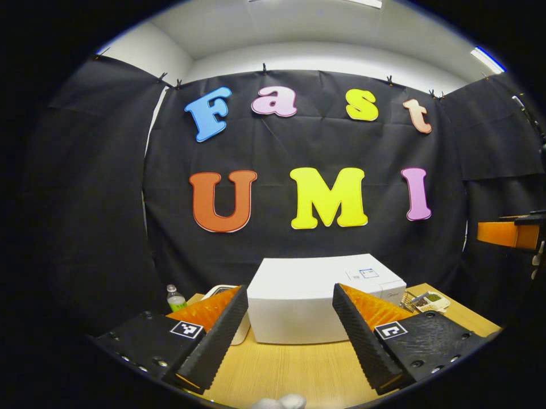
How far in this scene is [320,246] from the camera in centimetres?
75.0

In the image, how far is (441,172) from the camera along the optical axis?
66.1 cm

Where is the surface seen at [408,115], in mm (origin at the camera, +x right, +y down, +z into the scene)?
(744, -591, 697)

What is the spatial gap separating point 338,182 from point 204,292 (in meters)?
0.879

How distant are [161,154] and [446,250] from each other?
1626mm

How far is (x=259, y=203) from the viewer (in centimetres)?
76.8

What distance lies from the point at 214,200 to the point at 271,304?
0.550 meters

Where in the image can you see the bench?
[297, 371]

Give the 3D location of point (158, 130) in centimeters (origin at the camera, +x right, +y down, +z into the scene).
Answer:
(-60.7, -43.1, 73.5)

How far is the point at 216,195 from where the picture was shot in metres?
0.770

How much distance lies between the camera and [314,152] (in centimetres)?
76.6

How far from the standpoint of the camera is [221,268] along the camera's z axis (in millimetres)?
748

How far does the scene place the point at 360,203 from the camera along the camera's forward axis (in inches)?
29.13

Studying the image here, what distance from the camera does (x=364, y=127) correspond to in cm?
74.3

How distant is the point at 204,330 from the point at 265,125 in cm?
86.2
